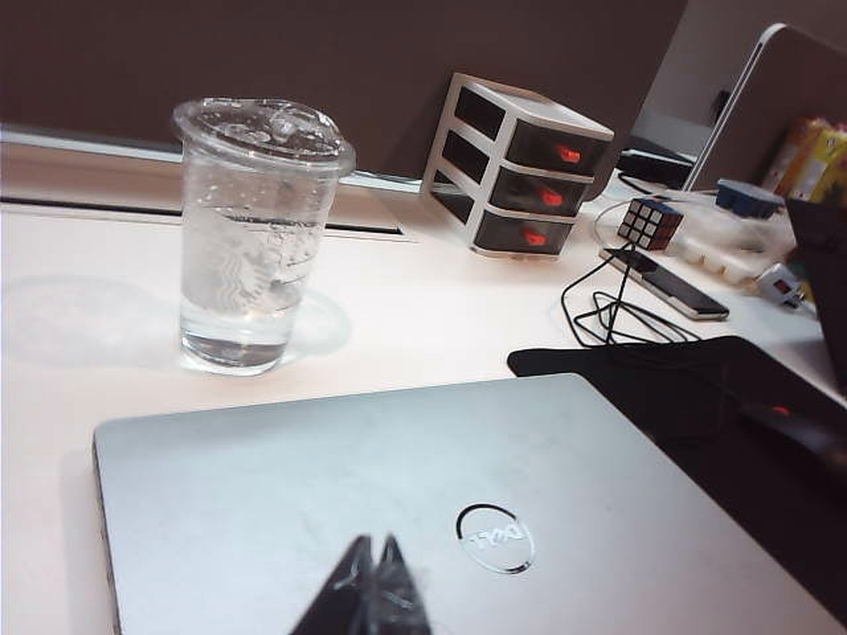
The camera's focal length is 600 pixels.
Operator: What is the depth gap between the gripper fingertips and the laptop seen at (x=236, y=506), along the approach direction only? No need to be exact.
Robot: 5in.
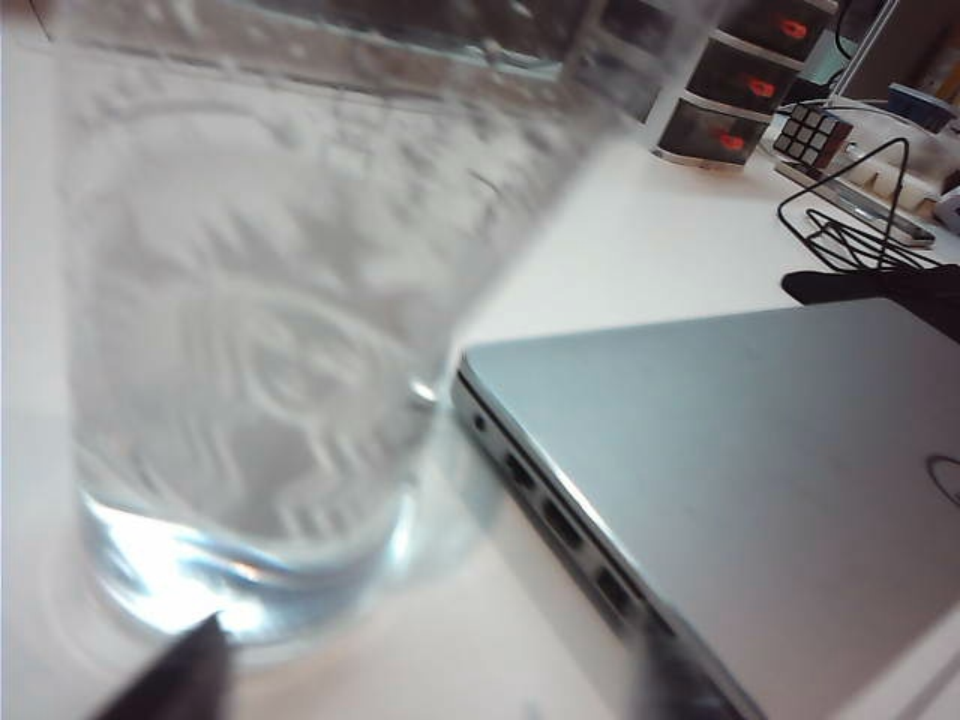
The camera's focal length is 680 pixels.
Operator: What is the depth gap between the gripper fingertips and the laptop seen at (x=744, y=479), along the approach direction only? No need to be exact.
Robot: 4in.
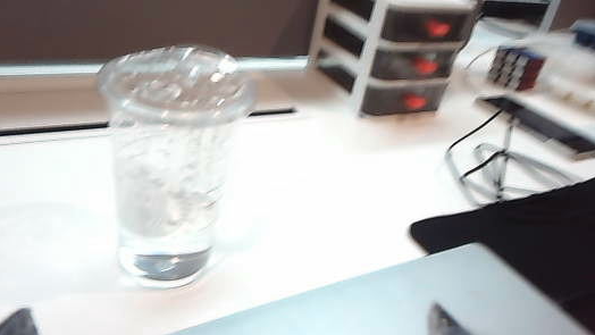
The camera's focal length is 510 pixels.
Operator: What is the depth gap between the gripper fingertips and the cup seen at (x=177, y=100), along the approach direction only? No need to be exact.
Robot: 8in.
